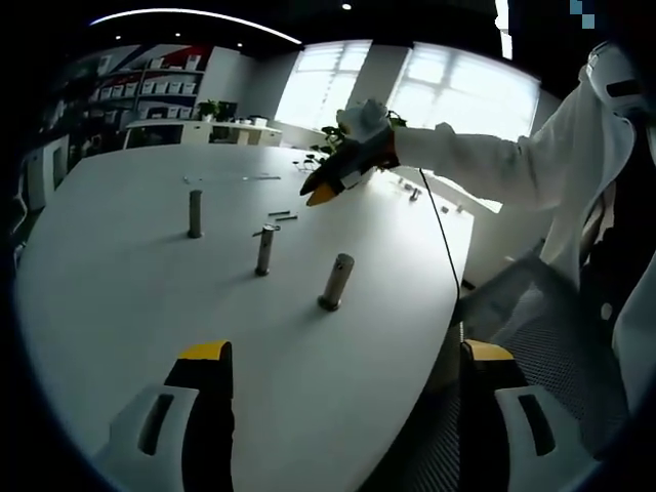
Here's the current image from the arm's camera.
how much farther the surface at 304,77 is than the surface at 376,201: 2.311 metres
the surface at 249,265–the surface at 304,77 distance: 4.330 metres
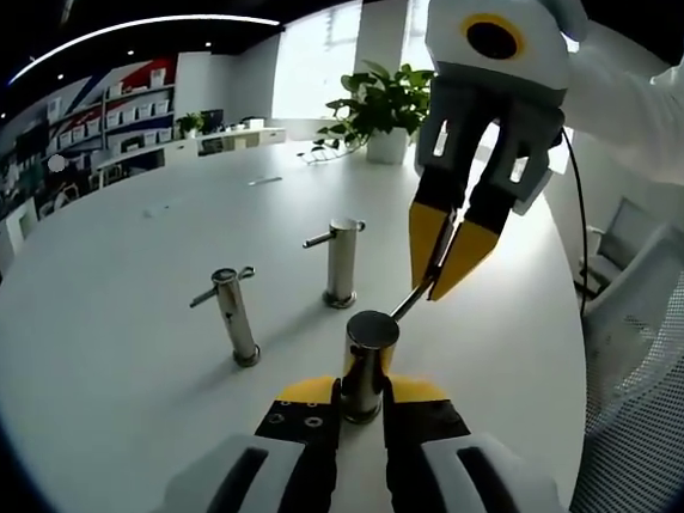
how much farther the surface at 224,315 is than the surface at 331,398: 0.031 metres
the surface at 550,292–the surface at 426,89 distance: 0.730 metres
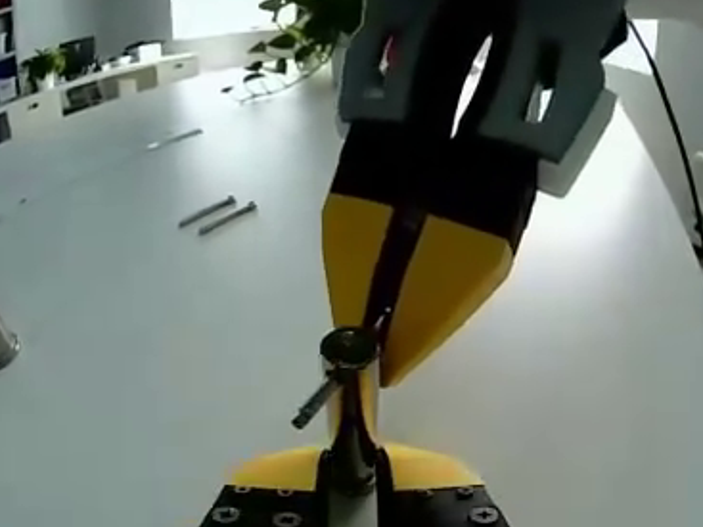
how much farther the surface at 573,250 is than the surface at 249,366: 0.086 metres
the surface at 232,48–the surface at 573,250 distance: 3.704 metres
